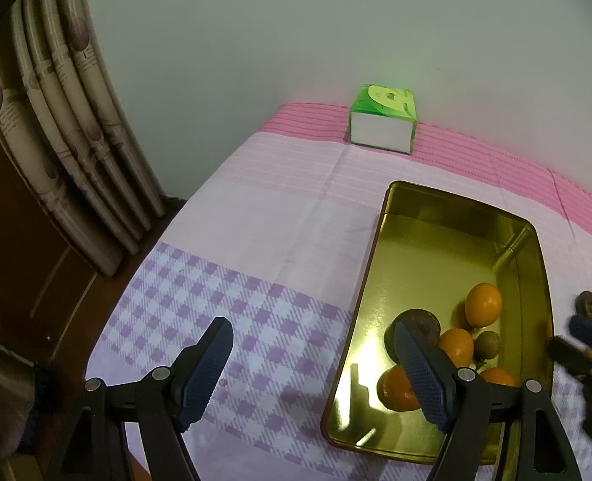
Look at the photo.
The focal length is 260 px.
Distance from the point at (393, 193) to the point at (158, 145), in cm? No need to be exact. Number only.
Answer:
84
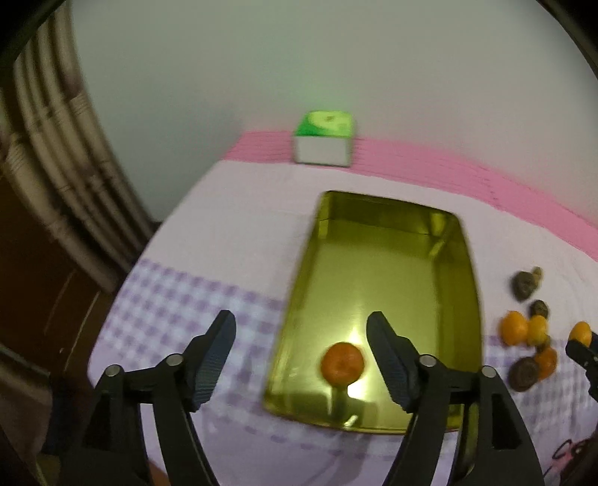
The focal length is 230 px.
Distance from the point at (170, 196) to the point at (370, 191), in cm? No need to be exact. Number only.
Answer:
77
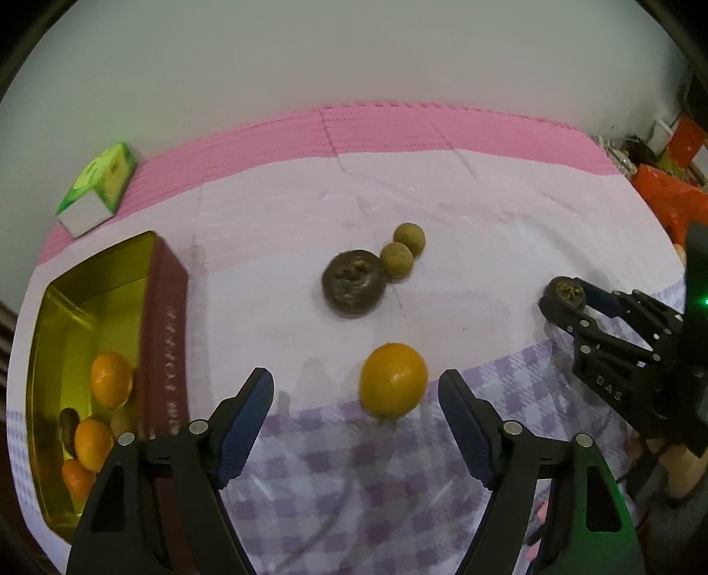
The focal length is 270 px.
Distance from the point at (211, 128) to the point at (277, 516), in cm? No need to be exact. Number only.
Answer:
46
